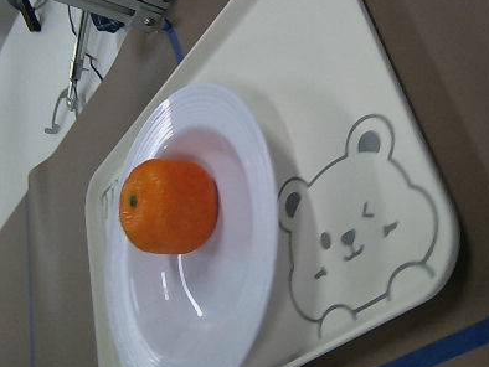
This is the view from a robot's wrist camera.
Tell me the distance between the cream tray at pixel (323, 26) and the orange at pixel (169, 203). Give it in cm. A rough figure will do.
About 16 centimeters apart.
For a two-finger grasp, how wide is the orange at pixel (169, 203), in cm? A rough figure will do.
Roughly 7 centimeters.
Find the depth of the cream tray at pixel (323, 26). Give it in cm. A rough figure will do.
About 37 centimeters.
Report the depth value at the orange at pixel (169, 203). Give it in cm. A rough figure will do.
40 centimeters or so.
